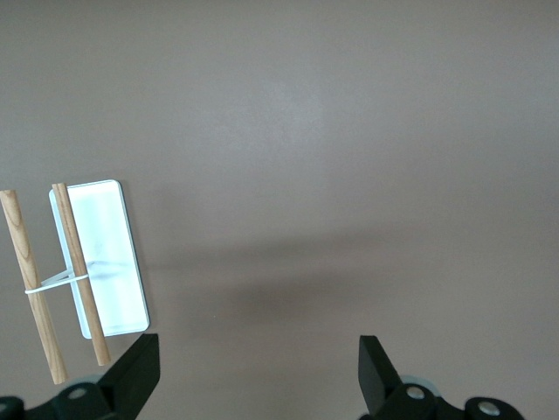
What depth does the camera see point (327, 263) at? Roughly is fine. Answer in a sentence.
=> Seen from the camera, point (327, 263) lies at a depth of 53 centimeters.
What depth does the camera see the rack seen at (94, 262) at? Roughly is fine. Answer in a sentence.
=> Seen from the camera, the rack seen at (94, 262) lies at a depth of 52 centimeters.
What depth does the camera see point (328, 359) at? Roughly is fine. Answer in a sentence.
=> Seen from the camera, point (328, 359) lies at a depth of 55 centimeters.
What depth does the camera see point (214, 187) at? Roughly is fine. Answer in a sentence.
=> Seen from the camera, point (214, 187) lies at a depth of 51 centimeters.
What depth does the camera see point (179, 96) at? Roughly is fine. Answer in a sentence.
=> Seen from the camera, point (179, 96) lies at a depth of 49 centimeters.
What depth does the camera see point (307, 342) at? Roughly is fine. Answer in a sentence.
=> Seen from the camera, point (307, 342) lies at a depth of 54 centimeters.
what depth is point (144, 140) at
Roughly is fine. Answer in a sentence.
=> The camera sees point (144, 140) at a depth of 50 centimeters.
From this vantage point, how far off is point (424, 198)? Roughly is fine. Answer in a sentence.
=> The z-distance from the camera to point (424, 198) is 51 centimeters.
